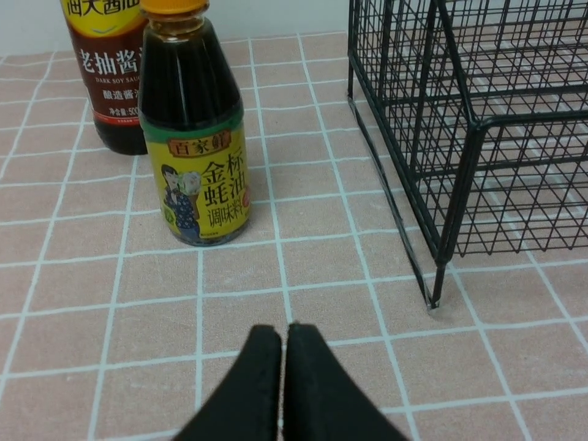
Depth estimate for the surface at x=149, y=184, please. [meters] I'd estimate 0.380 m.
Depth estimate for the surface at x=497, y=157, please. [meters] I'd estimate 0.397 m.
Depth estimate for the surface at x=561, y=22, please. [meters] I'd estimate 0.567 m.
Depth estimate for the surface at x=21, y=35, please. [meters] I'd estimate 0.527 m.
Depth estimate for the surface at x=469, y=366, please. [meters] I'd estimate 0.270 m.
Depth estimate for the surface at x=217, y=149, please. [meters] I'd estimate 0.294 m.
